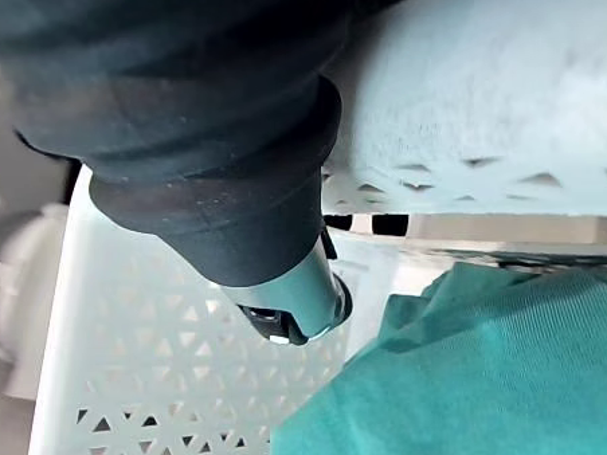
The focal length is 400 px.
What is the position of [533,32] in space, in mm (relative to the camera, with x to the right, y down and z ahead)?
(35, -30, 61)

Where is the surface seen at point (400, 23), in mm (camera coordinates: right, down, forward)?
(17, -35, 71)

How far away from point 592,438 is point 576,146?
0.072 m

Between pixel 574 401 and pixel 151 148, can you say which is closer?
pixel 151 148

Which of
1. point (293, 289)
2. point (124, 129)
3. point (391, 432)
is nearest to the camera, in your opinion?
point (124, 129)

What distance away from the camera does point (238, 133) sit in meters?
0.062

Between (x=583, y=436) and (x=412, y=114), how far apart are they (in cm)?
8.7

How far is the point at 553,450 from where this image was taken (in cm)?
9.3

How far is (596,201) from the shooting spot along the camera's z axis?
0.246 ft

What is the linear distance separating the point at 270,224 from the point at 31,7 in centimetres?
4.1

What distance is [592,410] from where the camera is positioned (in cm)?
9.3

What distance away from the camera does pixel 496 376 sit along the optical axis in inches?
4.27

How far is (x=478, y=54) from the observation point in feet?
0.220

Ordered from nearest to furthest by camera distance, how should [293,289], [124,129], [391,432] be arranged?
[124,129]
[293,289]
[391,432]

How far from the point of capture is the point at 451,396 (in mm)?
114

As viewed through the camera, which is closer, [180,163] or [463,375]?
[180,163]

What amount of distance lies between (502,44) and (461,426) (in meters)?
0.096

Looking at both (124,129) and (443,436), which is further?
(443,436)

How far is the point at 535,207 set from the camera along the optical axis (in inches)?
3.09

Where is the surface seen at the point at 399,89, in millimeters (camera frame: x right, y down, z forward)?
(18, -26, 76)

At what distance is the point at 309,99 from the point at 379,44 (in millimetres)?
18

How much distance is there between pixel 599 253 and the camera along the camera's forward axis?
10.7 centimetres
